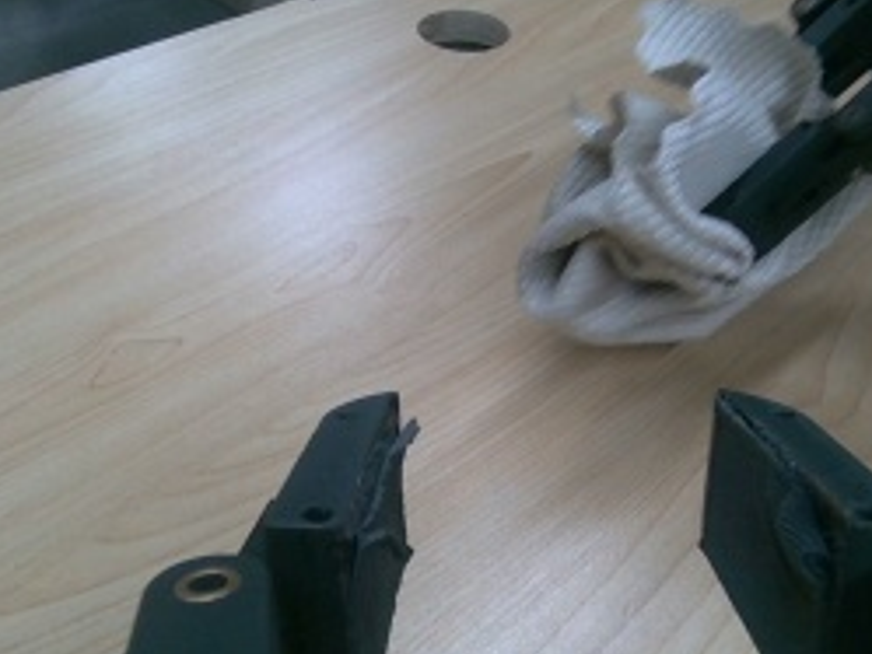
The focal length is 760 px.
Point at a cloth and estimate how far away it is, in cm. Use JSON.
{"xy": [639, 271], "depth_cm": 21.0}
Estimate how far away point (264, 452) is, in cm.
22.2
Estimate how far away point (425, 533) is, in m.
0.209
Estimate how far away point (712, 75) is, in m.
0.202
